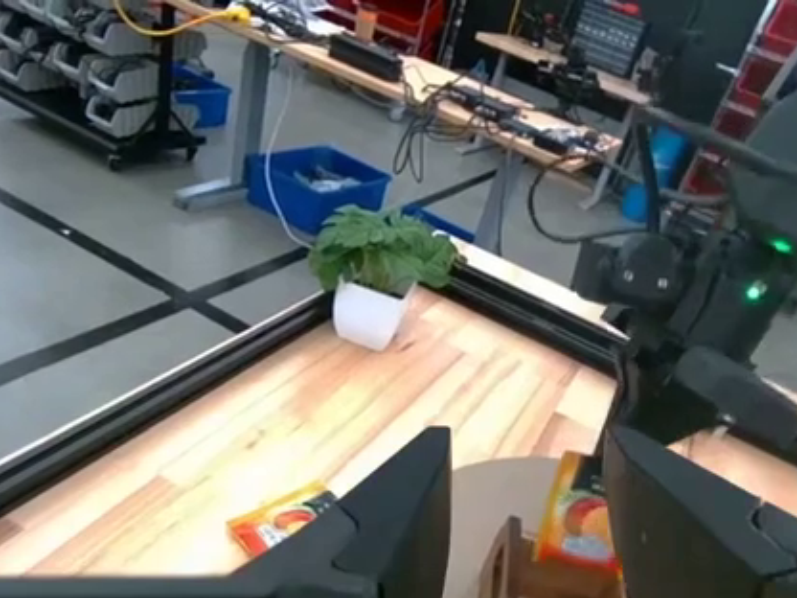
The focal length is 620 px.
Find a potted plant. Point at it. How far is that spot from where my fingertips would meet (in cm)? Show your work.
Where the fingertips would meet: at (531, 459), depth ≈ 11.0 cm
Potted plant: at (378, 255), depth ≈ 55.5 cm
Ahead = object depth − fingertip depth = 55.5 − 11.0 = 44.5 cm
Right of the fingertips ≈ -9.6 cm
Down from the fingertips ≈ -10.4 cm
Straight-line distance = √(ahead² + right² + down²) = √(44.5² + (-9.6)² + (-10.4)²) = 46.7 cm
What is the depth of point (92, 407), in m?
1.560
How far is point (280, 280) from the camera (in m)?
2.325
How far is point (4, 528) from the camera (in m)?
0.358
